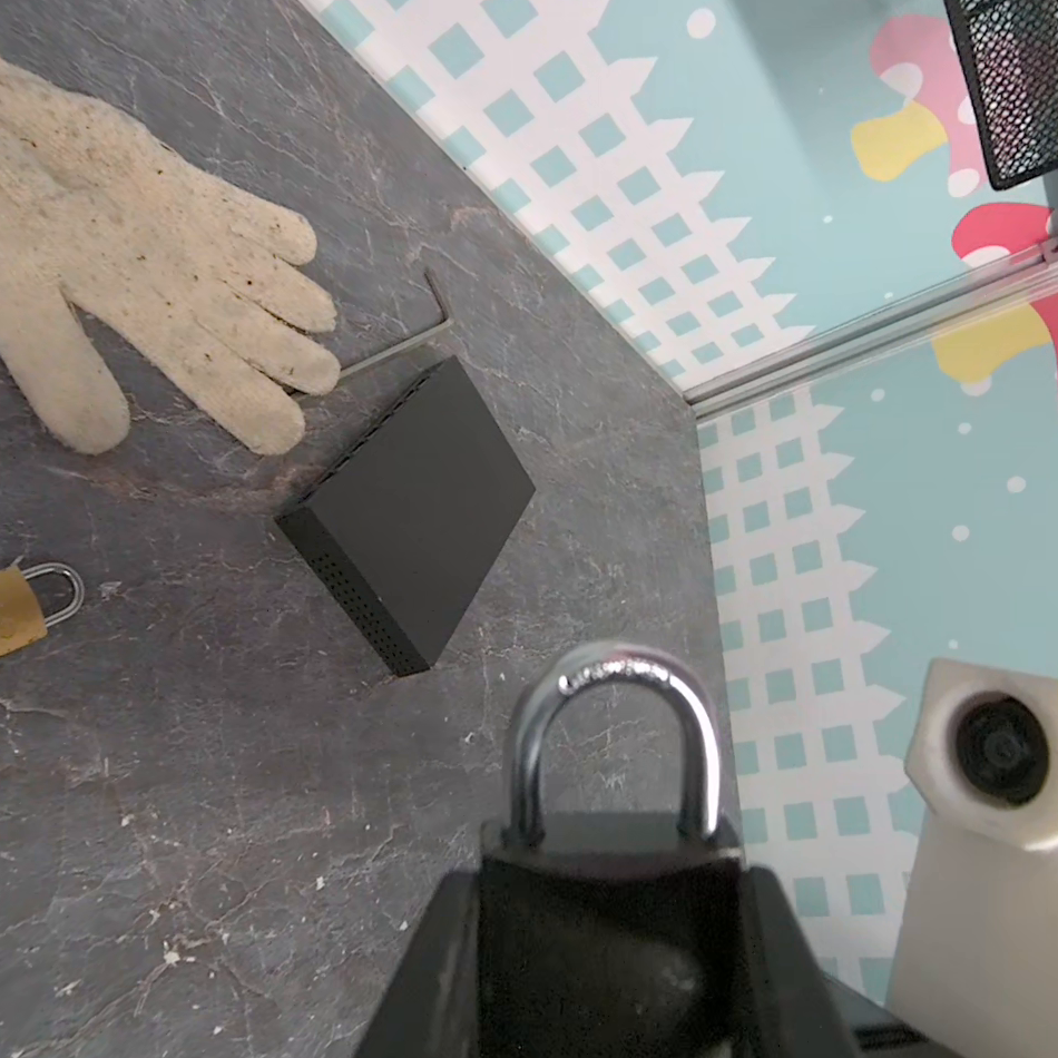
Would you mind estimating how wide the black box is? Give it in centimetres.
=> 10.0 cm
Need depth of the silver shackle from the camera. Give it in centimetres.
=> 8.8 cm
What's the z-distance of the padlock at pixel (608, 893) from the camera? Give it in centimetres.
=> 8.2 cm
